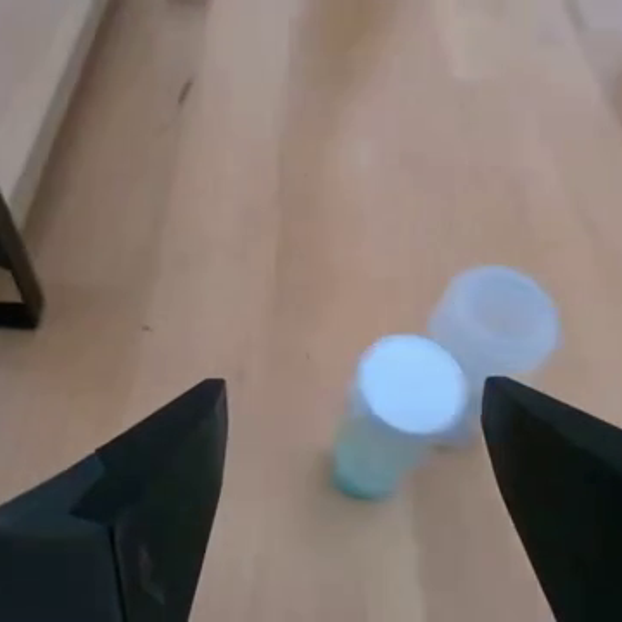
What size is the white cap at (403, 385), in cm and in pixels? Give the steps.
Real span ≈ 2.7 cm
Opposite edges: (356, 385), (465, 385)
Span in pixels = 465 - 356 = 109 px
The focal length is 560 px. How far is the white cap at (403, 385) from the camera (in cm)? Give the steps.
Depth = focal length · real span / span in pixels = 560 · 2.7 / 109 = 13.9 cm
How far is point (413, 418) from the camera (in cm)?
12.6
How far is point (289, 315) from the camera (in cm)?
21.4
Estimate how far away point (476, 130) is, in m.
0.296
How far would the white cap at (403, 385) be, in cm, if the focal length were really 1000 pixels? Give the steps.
Depth = focal length · real span / span in pixels = 1000 · 2.7 / 109 = 24.8 cm
